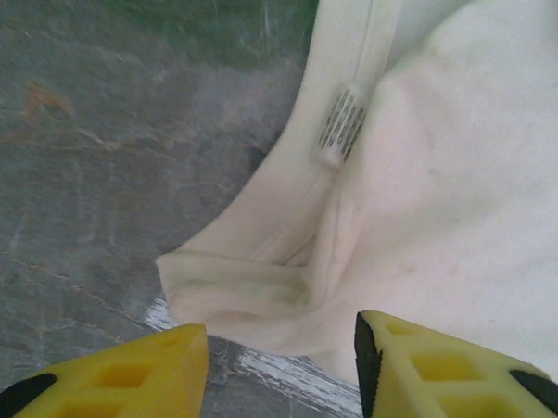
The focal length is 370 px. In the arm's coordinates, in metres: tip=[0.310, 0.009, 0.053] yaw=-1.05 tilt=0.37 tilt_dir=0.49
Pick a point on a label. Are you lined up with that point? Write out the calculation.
Label: pixel (341, 126)
Spot straight below the gripper: (279, 283)
Error right in the picture ≈ 0.023 m
Error up in the picture ≈ 0.056 m
Picture right, in the arm's axes = (cos(yaw), sin(yaw)) = (cos(-1.05), sin(-1.05)) = (0.498, -0.867)
Picture up, in the arm's axes = (-sin(yaw), cos(yaw)) = (0.867, 0.498)
Move = error right × picture right + error up × picture up = 0.023 × (0.498, -0.867) + 0.056 × (0.867, 0.498) = (0.060, 0.008) m
New position = tip + move = (0.310, 0.009) + (0.060, 0.008) = (0.370, 0.017) m
Distance to move = √(0.060² + 0.008²) = 0.061 m
Lined up (within 0.02 m)? 0.061 ≥ 0.02, so no
